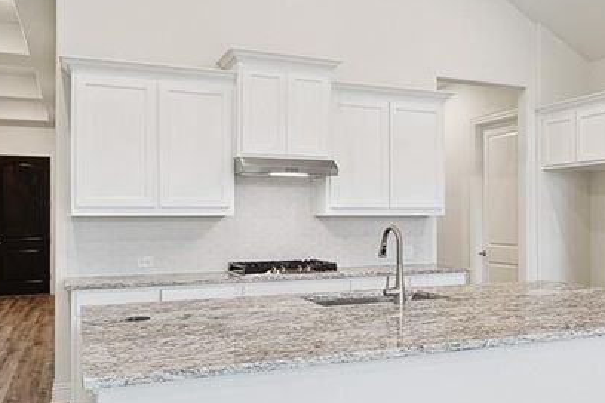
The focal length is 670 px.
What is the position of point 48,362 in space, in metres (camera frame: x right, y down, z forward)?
(-2.15, 1.38, 5.90)

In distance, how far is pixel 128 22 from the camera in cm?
483

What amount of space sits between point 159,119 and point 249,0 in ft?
4.29

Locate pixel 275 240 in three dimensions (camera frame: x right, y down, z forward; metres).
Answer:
(-0.19, 0.31, 5.15)

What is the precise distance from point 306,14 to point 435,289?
2.78 metres

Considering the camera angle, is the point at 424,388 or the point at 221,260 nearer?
the point at 424,388

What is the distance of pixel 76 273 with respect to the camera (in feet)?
15.4

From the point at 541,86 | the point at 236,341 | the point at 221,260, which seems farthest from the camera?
the point at 541,86

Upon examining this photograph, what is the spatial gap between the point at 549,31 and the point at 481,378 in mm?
4585

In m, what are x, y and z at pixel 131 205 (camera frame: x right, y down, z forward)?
(-1.10, 0.03, 4.46)

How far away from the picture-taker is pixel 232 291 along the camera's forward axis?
14.2 ft

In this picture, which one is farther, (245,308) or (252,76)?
(252,76)

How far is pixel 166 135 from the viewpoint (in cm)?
451

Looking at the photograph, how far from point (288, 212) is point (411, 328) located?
2.98m

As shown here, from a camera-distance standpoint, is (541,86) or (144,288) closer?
(144,288)

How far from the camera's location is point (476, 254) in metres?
6.91

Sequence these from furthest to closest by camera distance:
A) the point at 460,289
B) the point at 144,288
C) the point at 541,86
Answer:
the point at 541,86 → the point at 144,288 → the point at 460,289

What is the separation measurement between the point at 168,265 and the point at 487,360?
298cm

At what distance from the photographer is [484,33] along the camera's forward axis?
5.86 m

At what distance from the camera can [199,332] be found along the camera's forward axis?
7.52ft

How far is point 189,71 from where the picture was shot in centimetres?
453

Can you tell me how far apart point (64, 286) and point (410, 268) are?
7.99ft

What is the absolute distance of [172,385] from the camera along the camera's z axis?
80.4 inches
